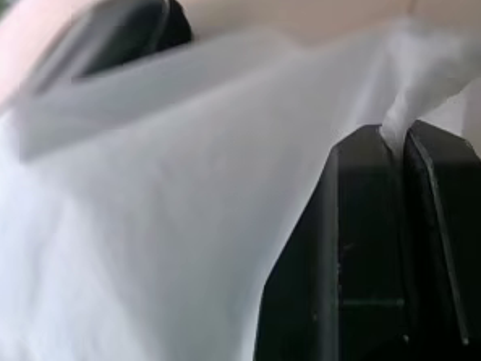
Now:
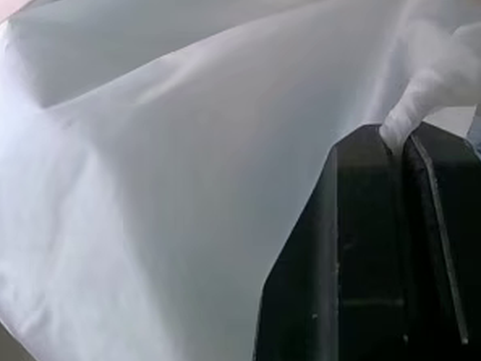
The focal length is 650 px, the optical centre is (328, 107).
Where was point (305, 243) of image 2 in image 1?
on the gripper
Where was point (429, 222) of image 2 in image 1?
on the gripper
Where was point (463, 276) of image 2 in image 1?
on the gripper
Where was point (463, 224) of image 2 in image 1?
on the gripper
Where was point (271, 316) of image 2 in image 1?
on the gripper
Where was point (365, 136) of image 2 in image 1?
on the gripper
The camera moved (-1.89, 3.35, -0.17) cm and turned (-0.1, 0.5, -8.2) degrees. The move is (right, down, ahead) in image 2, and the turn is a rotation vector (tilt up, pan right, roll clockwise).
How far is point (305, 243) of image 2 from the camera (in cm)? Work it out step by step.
In image 1: it moves with the camera, so can't triangulate
Estimated depth ≈ 7.1 cm
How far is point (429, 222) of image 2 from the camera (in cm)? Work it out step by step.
In image 1: it moves with the camera, so can't triangulate
Estimated depth ≈ 6.8 cm
